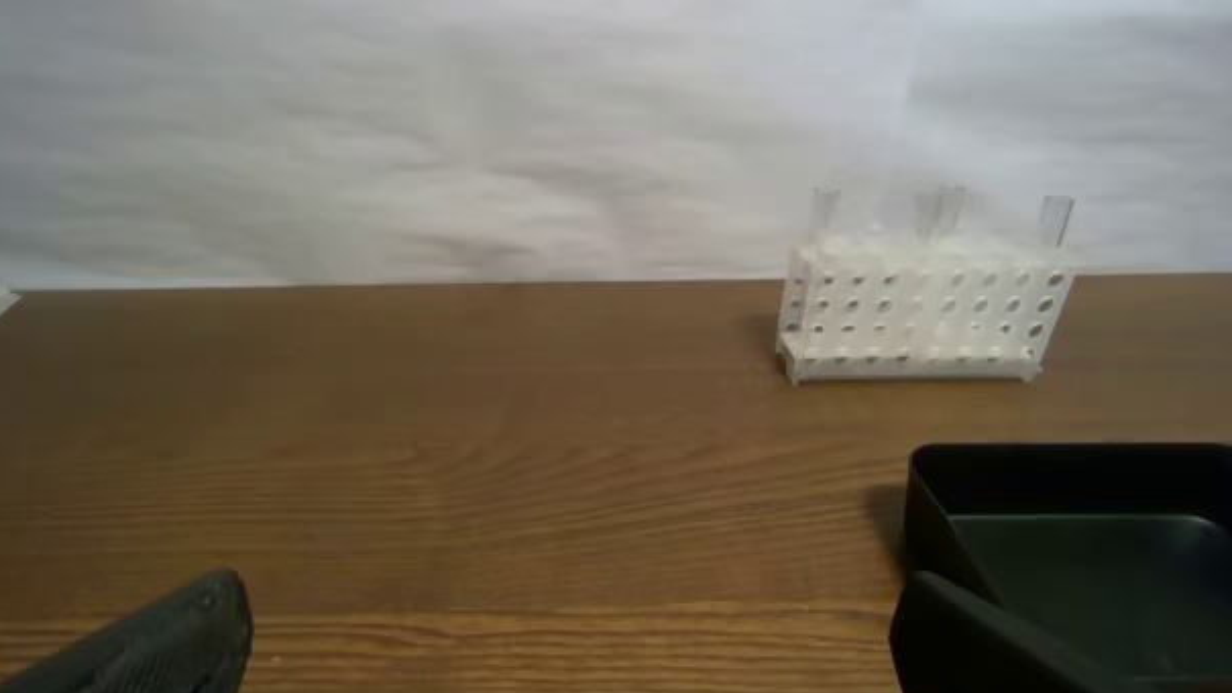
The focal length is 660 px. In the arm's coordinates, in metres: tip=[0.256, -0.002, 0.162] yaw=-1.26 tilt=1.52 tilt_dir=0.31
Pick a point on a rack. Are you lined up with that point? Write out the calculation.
Rack: at (921, 312)
Spot straight below the gripper: below the image
Offset right in the image: about 0.237 m
Offset up in the image: about 0.361 m
Image right, in the arm's axes = (cos(yaw), sin(yaw)) = (cos(-1.26), sin(-1.26)) = (0.306, -0.952)
Image up, in the arm's axes = (-sin(yaw), cos(yaw)) = (0.952, 0.306)
Move = offset right * image right + offset up * image up = 0.237 * (0.306, -0.952) + 0.361 * (0.952, 0.306) = (0.416, -0.115) m
Target = tip + move = (0.256, -0.002) + (0.416, -0.115) = (0.672, -0.117) m
Length of the move = sqrt(0.416^2 + (-0.115)^2) = 0.432 m
Lined up (within 0.02 m)? 0.432 >= 0.02, so no
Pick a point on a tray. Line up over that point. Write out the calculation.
Tray: at (1070, 473)
Spot straight below the gripper: below the image
Offset right in the image: about 0.251 m
Offset up in the image: about 0.207 m
Image right, in the arm's axes = (cos(yaw), sin(yaw)) = (cos(-1.26), sin(-1.26)) = (0.306, -0.952)
Image up, in the arm's axes = (-sin(yaw), cos(yaw)) = (0.952, 0.306)
Move = offset right * image right + offset up * image up = 0.251 * (0.306, -0.952) + 0.207 * (0.952, 0.306) = (0.274, -0.176) m
Target = tip + move = (0.256, -0.002) + (0.274, -0.176) = (0.530, -0.178) m
Length of the move = sqrt(0.274^2 + (-0.176)^2) = 0.326 m
Lined up to begin with (within 0.02 m)? 0.326 >= 0.02, so no
